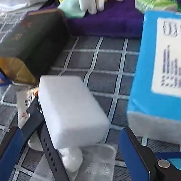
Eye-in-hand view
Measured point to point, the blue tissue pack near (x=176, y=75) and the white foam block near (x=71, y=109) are 0.10 metres apart.
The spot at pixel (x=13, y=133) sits 0.09 metres from the camera.
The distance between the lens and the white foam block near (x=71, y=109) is 0.15 metres.
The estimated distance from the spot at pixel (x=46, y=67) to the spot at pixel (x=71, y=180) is 0.16 metres.
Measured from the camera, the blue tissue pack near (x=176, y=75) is 0.13 metres away.
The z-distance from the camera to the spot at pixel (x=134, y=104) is 0.13 metres.
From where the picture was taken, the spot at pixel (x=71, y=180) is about 0.15 metres away.
